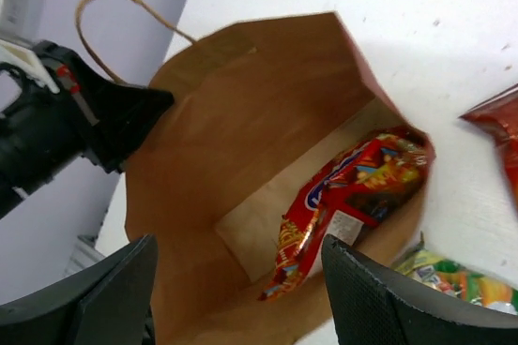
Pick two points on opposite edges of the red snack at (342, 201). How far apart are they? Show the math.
Real span ≈ 16.0 cm
Endpoints: (278, 254), (416, 143)
Span in pixels = √((416 - 278)² + (254 - 143)²) = 177 px
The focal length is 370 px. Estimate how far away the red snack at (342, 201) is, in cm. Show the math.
Distance = focal length × real span / span in pixels = 370 × 16.0 / 177 = 33.4 cm
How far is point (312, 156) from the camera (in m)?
0.54
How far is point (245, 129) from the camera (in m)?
0.45
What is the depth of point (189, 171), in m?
0.43
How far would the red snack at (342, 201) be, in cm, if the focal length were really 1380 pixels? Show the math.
Distance = focal length × real span / span in pixels = 1380 × 16.0 / 177 = 124.7 cm
